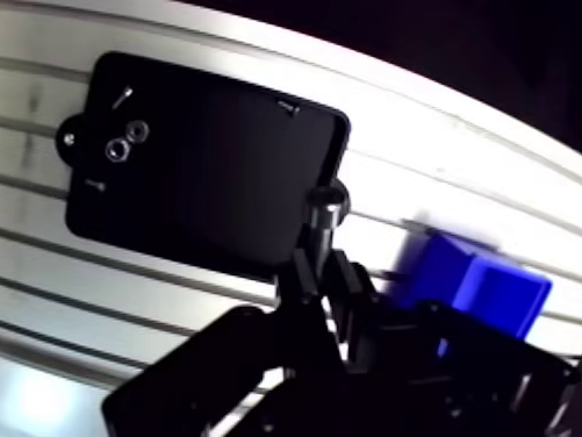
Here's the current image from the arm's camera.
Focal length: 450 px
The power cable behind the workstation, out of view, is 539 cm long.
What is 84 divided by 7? 12
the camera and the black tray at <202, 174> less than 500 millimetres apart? yes
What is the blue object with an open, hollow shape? A small blue bin
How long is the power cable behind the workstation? 539 cm
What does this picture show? A dark gripper holds a metal piece near a black tray with a few screws and nuts on it, with a blue bin off to the side.
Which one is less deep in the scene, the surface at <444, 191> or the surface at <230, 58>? the surface at <230, 58>
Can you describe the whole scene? A black tray holding a few small screws and nuts lies on a pale surface with dark grooves. A dark gripper reaches in from the bottom with a shiny metal piece at its tip, and a blue bin sits to the right. The area beyond the pale surface at the top is very dark.
